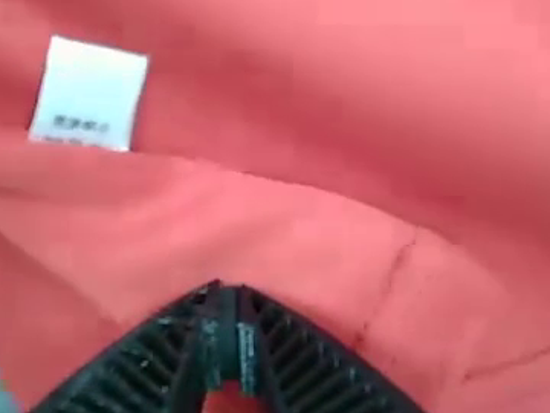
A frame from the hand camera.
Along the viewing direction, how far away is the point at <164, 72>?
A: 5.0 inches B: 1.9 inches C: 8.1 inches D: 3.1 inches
A: 5.0 inches
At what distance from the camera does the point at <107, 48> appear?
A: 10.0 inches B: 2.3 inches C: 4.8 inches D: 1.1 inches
C: 4.8 inches
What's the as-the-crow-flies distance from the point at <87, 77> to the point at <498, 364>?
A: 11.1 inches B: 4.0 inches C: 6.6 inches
B: 4.0 inches
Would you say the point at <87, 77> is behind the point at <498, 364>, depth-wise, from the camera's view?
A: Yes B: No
B: No
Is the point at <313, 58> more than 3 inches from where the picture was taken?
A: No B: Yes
B: Yes
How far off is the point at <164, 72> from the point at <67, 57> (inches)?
0.7 inches
